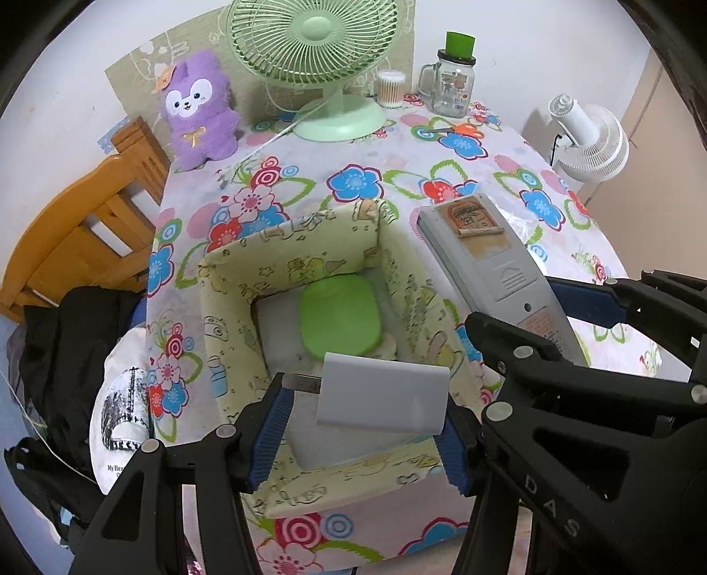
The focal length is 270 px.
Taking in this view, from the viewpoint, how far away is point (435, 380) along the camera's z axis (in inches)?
3.54

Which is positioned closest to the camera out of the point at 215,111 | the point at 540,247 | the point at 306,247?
the point at 306,247

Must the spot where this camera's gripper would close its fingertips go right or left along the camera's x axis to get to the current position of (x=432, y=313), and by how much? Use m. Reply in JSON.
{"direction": "right", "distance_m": 0.050}

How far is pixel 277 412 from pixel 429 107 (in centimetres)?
59.4

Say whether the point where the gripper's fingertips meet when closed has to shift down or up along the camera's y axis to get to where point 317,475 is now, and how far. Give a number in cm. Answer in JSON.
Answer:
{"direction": "down", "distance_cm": 9.0}

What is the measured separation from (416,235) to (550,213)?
23.5 centimetres

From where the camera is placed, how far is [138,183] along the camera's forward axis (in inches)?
16.44

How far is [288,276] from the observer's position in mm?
243

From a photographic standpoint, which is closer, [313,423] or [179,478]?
[179,478]

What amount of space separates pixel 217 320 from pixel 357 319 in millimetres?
120

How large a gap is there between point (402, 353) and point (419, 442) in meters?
0.08

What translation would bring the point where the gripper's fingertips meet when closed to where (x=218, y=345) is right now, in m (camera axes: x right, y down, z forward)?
(-0.093, -0.010, 0.036)

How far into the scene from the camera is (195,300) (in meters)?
0.29

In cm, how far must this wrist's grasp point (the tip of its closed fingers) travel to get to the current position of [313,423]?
12.4

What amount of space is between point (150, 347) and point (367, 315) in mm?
273

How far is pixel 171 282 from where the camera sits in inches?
11.86

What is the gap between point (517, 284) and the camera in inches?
4.51

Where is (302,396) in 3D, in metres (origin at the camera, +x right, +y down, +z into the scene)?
(-0.049, 0.080, 0.237)

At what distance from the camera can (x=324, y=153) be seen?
379 mm

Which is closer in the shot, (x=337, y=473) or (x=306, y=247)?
(x=337, y=473)

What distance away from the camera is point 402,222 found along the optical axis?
315mm

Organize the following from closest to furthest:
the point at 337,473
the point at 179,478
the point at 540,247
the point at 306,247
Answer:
the point at 179,478 < the point at 337,473 < the point at 306,247 < the point at 540,247

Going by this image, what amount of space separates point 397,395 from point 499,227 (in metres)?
0.10

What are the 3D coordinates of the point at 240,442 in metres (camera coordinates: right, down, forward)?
(-0.036, 0.041, 0.071)

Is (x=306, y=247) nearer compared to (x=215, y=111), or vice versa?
(x=306, y=247)

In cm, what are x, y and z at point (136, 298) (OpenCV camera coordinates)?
(-69.2, -3.2, 64.9)

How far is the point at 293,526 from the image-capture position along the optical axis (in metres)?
0.19
